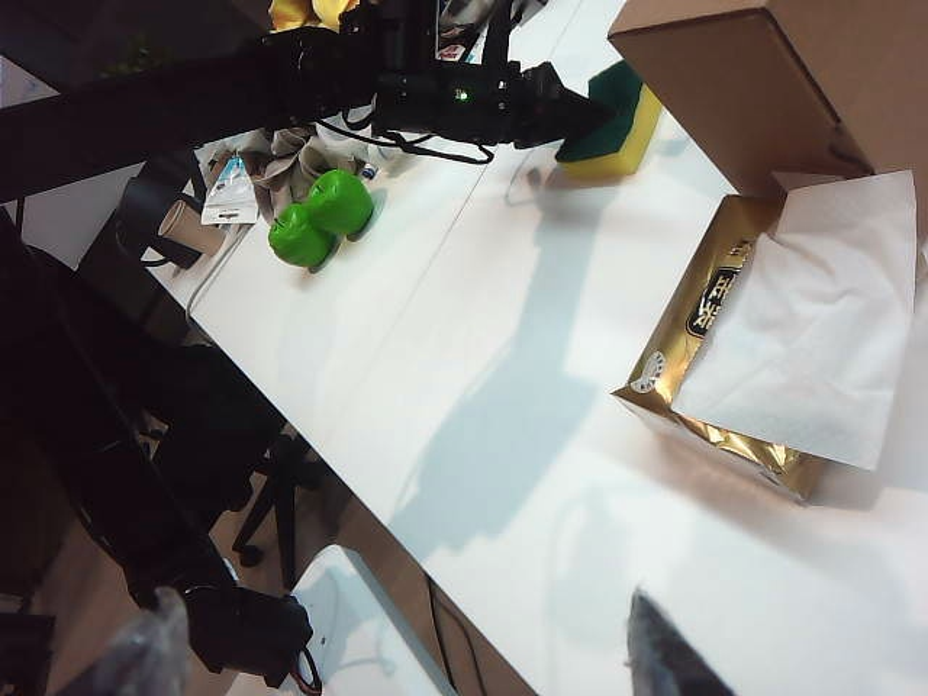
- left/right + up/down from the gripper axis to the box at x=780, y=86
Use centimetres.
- Shift it 13.1 cm to the right and 3.0 cm up.
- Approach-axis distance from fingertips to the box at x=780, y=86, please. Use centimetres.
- About 22.9 cm along the axis.
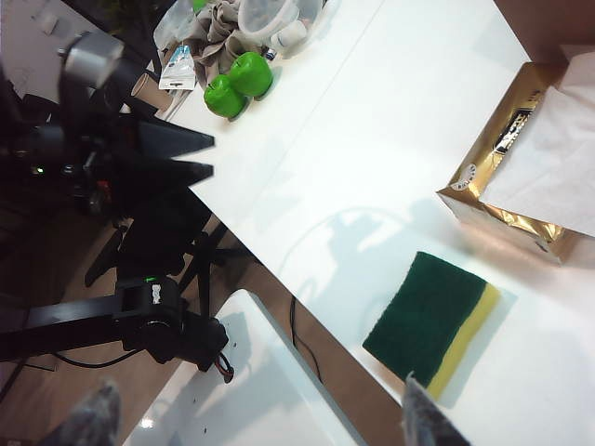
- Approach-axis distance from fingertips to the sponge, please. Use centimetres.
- About 18.5 cm along the axis.
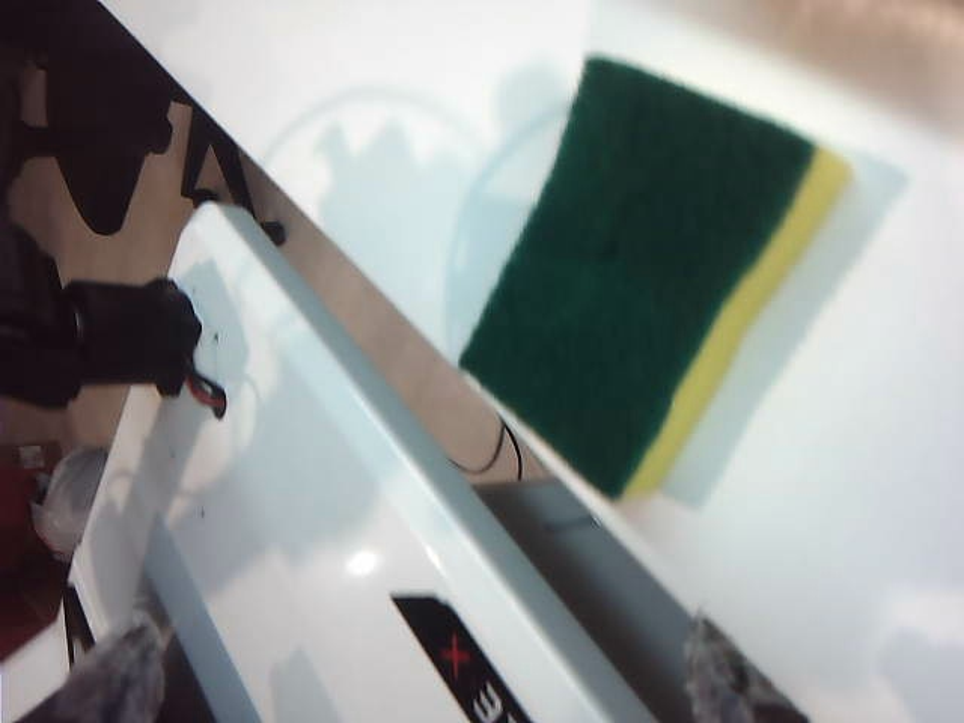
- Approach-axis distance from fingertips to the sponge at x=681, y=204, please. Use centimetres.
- About 10.6 cm along the axis.
